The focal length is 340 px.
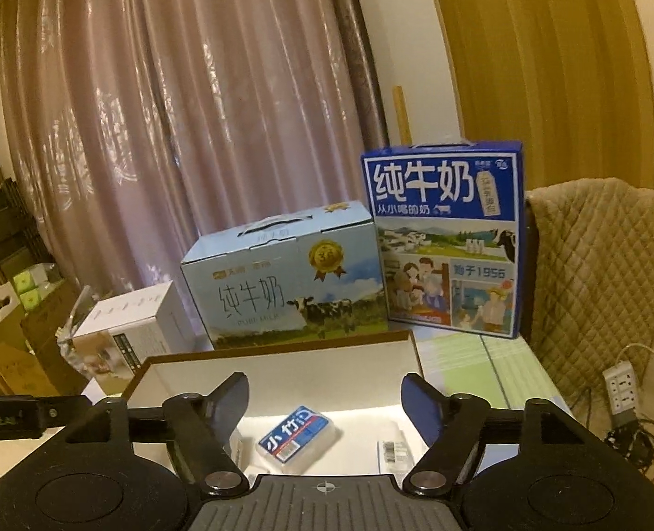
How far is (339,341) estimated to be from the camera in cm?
37.5

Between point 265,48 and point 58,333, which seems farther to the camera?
point 265,48

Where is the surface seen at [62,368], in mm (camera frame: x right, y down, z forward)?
(-947, 345, 941)

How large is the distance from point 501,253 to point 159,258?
58.12 inches

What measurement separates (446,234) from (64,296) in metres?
1.34

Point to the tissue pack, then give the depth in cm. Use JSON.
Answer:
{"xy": [299, 433], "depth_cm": 36.0}

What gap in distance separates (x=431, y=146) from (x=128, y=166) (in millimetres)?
1364

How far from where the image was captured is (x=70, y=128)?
122.0 centimetres

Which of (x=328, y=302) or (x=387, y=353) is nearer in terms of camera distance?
(x=387, y=353)

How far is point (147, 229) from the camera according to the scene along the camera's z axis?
1.45 m

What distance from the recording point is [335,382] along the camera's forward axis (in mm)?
396

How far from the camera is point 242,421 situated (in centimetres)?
42.8

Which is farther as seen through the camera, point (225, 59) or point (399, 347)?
point (225, 59)

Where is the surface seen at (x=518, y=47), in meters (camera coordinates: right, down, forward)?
(0.316, -0.373, 0.436)

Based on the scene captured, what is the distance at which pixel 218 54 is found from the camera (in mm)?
1156

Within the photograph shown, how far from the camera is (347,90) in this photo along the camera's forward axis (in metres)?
1.17

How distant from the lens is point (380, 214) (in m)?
0.51

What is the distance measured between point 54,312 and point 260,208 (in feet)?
3.06
